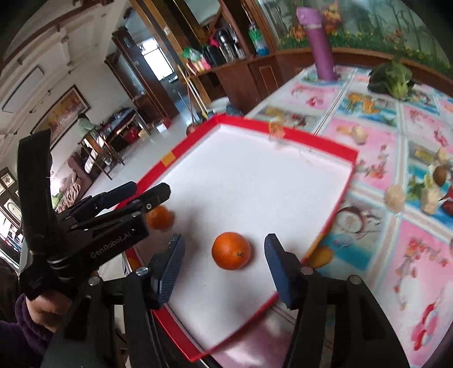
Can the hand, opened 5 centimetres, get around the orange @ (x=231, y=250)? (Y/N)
Y
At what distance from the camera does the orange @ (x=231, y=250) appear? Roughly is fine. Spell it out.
Thirteen centimetres
